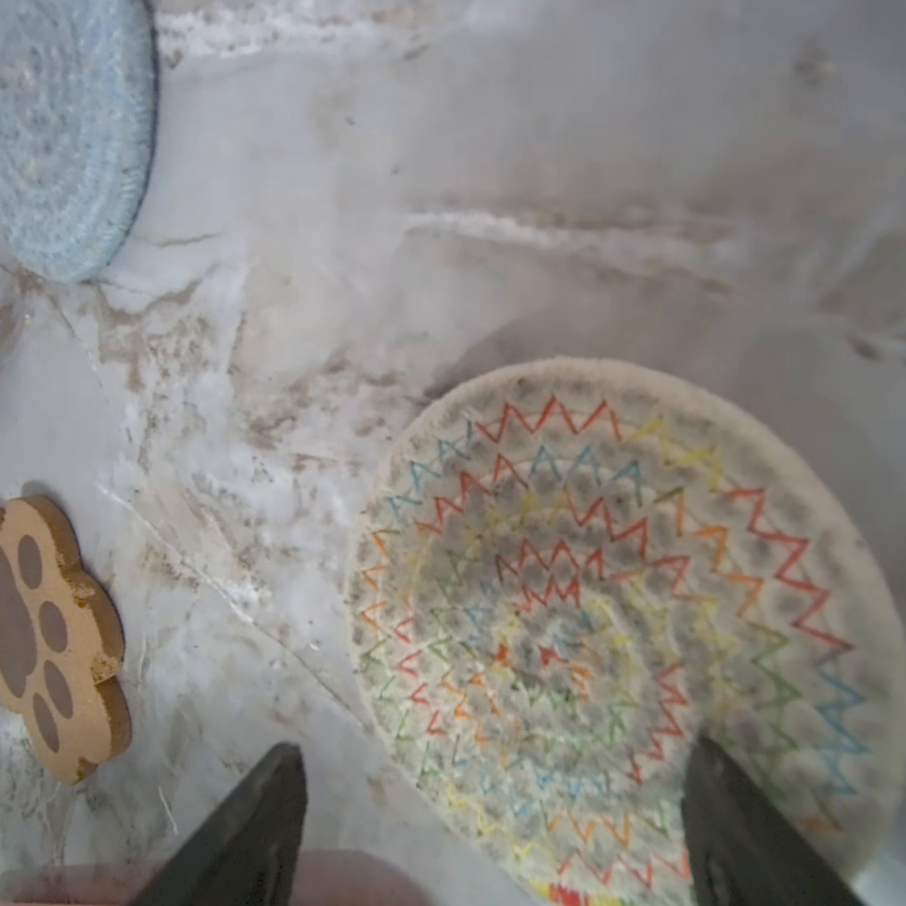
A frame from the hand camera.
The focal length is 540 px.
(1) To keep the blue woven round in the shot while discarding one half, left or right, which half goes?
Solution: Right
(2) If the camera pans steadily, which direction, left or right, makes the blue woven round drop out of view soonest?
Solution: Right
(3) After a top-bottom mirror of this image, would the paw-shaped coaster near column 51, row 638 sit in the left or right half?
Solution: Left
